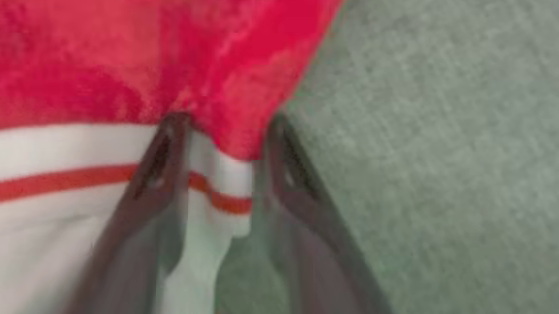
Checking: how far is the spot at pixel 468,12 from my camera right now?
9 cm
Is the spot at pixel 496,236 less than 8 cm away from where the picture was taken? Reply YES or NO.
NO
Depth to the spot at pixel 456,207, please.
10 cm
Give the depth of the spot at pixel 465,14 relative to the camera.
9 cm
